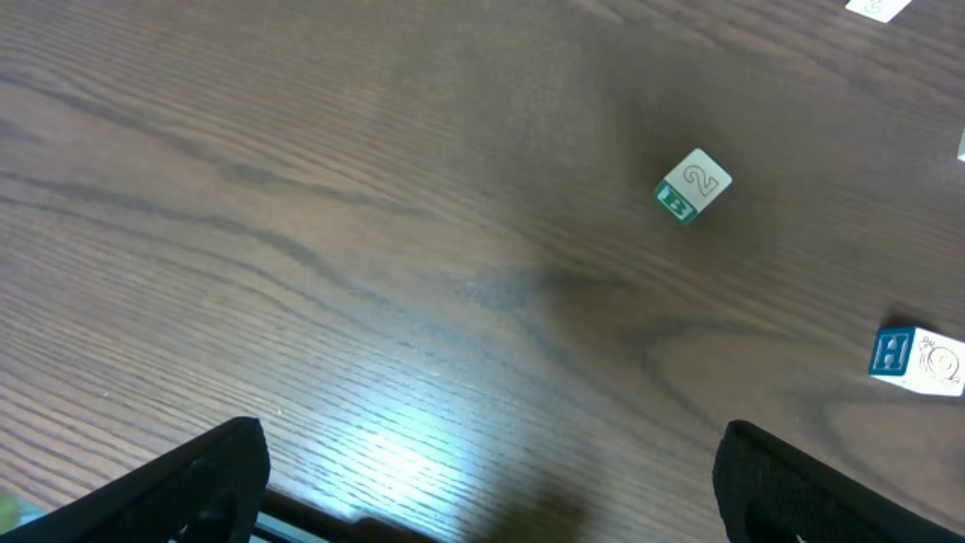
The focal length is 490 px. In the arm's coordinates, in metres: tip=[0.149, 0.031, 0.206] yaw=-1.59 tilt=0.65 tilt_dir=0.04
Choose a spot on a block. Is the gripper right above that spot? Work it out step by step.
Block: pixel (915, 356)
Spot straight below the gripper: (497, 391)
Offset right in the image ≈ 0.233 m
Offset up in the image ≈ 0.023 m
Image right, in the arm's axes = (cos(yaw), sin(yaw)) = (cos(-1.59), sin(-1.59)) = (-0.019, -1.000)
Image up, in the arm's axes = (-sin(yaw), cos(yaw)) = (1.000, -0.019)
Move = offset right × image right + offset up × image up = 0.233 × (-0.019, -1.000) + 0.023 × (1.000, -0.019) = (0.019, -0.233) m
New position = tip + move = (0.149, 0.031) + (0.019, -0.233) = (0.168, -0.202) m
Length of the move = √(0.019² + (-0.233)²) = 0.234 m
Lined up (within 0.02 m)? 0.234 ≥ 0.02, so no
